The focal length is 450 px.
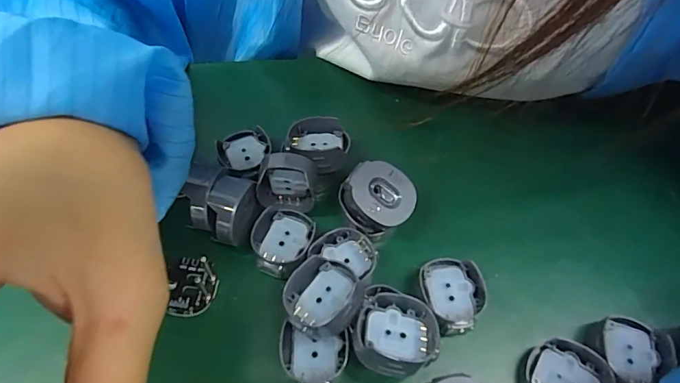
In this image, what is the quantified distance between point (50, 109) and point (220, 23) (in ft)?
0.513

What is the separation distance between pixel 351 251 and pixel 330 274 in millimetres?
20

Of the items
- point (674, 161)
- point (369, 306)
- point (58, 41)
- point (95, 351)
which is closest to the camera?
point (95, 351)

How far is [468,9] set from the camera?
17.6cm

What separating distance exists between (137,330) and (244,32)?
18.7 cm

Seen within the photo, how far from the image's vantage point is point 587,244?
203 millimetres

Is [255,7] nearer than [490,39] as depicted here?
No

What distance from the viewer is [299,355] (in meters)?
0.168

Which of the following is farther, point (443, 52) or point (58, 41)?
point (443, 52)

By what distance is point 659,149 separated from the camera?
213 millimetres

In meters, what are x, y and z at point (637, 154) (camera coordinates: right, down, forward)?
(0.139, -0.017, 0.215)

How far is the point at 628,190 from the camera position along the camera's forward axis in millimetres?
211

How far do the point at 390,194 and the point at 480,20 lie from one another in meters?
0.076

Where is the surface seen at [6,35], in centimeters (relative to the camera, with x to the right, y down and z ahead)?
(-8.8, -4.1, 11.9)

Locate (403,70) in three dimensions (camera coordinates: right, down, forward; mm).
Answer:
(30, -57, 215)

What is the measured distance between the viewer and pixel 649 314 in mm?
185

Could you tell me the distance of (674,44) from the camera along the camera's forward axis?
17.7 cm

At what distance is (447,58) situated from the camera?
20.1 centimetres

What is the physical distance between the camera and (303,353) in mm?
169

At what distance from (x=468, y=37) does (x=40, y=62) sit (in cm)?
15.2

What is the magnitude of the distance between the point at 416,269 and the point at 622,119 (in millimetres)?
124

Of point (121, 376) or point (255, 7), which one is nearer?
point (121, 376)

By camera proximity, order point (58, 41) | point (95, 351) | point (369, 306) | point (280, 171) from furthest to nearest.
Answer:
point (280, 171) > point (369, 306) > point (58, 41) > point (95, 351)
